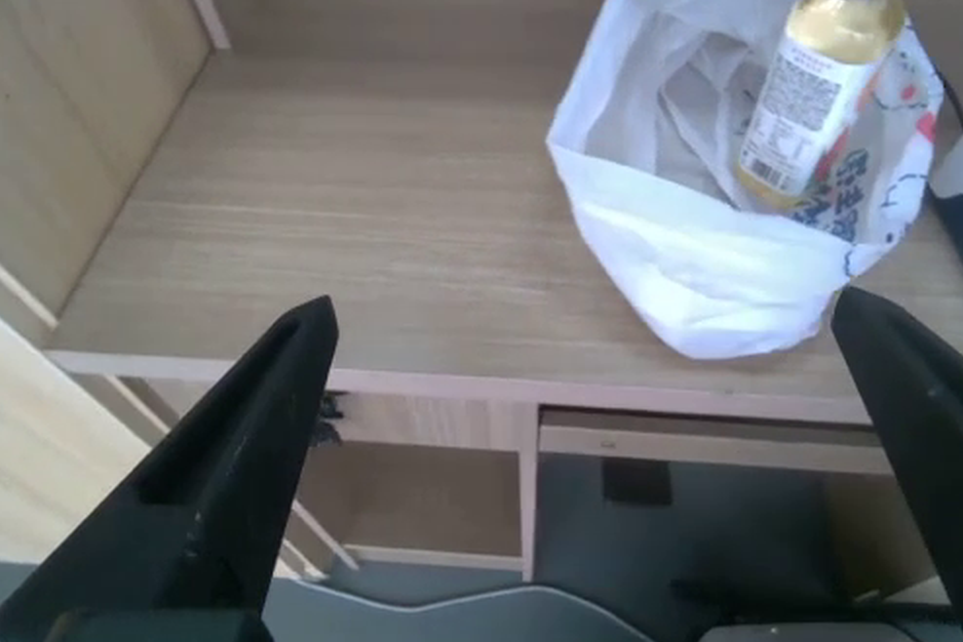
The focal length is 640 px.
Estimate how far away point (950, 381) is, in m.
0.102
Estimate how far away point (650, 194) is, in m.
0.370
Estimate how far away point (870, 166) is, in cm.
45.5
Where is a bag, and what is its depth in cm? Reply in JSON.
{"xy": [728, 274], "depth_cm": 37.6}
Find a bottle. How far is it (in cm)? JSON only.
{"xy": [845, 24], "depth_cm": 37.5}
